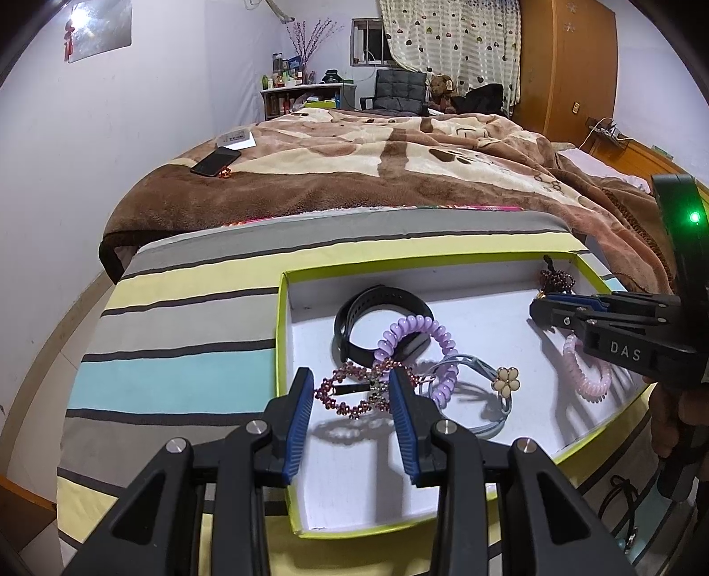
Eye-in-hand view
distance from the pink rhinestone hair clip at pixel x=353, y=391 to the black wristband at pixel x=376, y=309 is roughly 8 cm
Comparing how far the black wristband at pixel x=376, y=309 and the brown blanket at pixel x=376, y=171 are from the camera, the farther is the brown blanket.
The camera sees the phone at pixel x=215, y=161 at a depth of 61 cm.
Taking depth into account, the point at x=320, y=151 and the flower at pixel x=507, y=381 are 71 cm apart.
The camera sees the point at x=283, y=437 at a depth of 7 cm.
